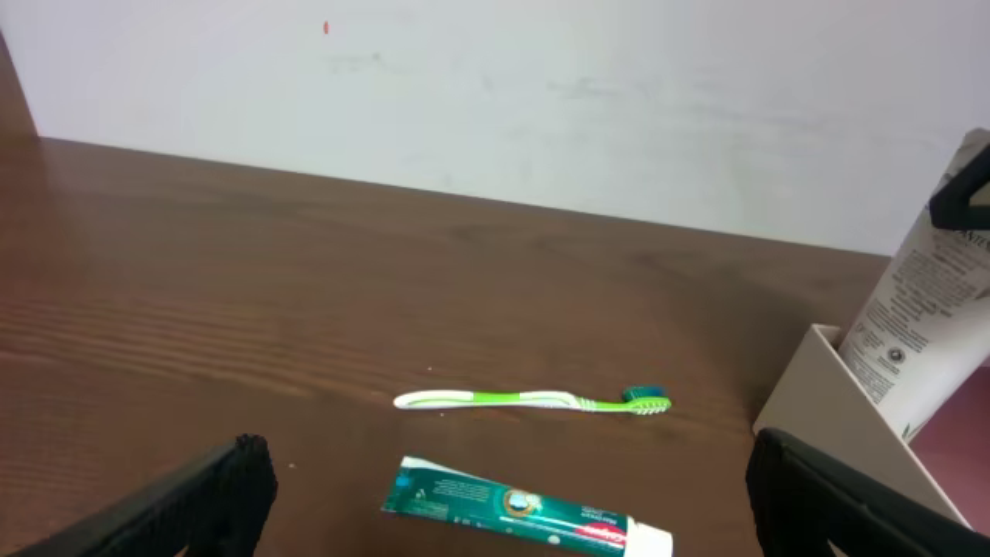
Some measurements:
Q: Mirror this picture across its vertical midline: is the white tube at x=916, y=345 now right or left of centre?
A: Left
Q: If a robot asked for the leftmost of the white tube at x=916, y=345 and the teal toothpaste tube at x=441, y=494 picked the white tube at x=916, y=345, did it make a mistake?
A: Yes
